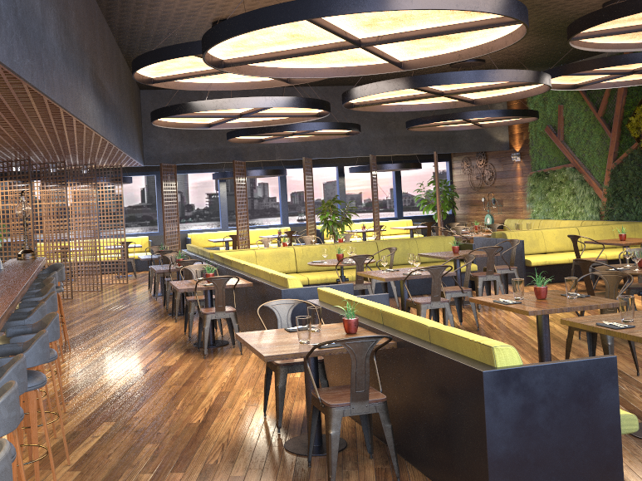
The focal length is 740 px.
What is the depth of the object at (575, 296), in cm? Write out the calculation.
Edges: (559, 295), (593, 295)
Physical size ≈ 28.9 cm
Size in the image = 593 - 559 = 34 px
Depth = focal length × physical size / size in the image = 740 × 28.9 / 34 = 629.0 cm
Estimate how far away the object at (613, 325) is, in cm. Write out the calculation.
Edges: (596, 324), (634, 326)
Physical size ≈ 26.1 cm
Size in the image = √((634 - 596)² + (326 - 324)²) = 38 px
Depth = focal length × physical size / size in the image = 740 × 26.1 / 38 = 508.3 cm
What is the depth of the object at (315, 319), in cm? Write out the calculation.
Edges: (313, 305), (315, 332)
Physical size ≈ 19.9 cm
Size in the image = √((315 - 313)² + (332 - 305)²) = 27 px
Depth = focal length × physical size / size in the image = 740 × 19.9 / 27 = 545.4 cm
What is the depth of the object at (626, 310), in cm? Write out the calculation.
Edges: (625, 294), (629, 323)
Physical size ≈ 20.4 cm
Size in the image = √((629 - 625)² + (323 - 294)²) = 29 px
Depth = focal length × physical size / size in the image = 740 × 20.4 / 29 = 520.6 cm
